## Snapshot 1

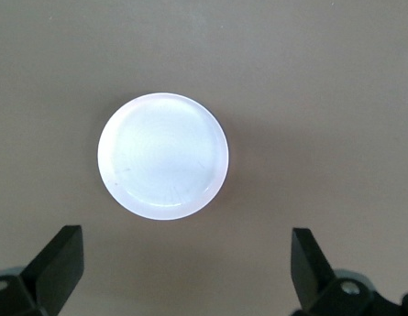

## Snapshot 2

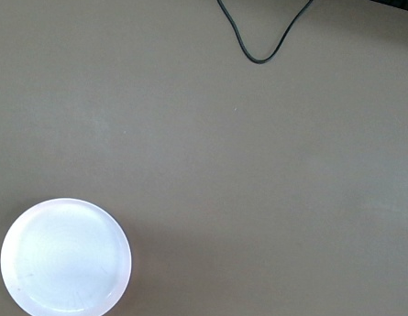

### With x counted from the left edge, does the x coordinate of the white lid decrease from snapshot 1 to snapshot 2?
Yes

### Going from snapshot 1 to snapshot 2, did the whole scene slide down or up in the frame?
Down

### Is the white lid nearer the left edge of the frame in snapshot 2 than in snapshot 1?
Yes

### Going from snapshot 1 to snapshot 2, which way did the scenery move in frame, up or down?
Down

